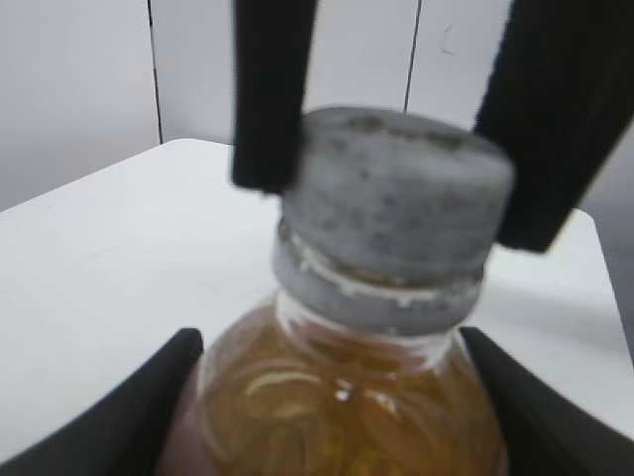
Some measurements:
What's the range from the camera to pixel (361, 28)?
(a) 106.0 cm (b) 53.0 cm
(b) 53.0 cm
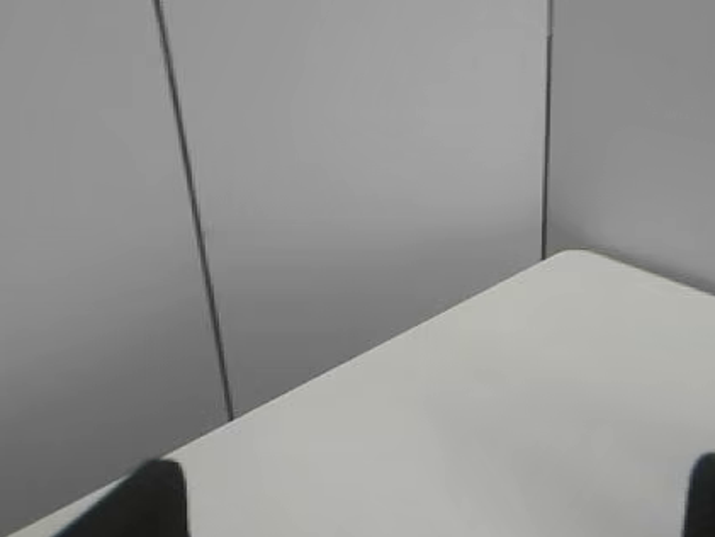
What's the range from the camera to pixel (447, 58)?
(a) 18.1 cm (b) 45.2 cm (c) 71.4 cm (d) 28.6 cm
(c) 71.4 cm
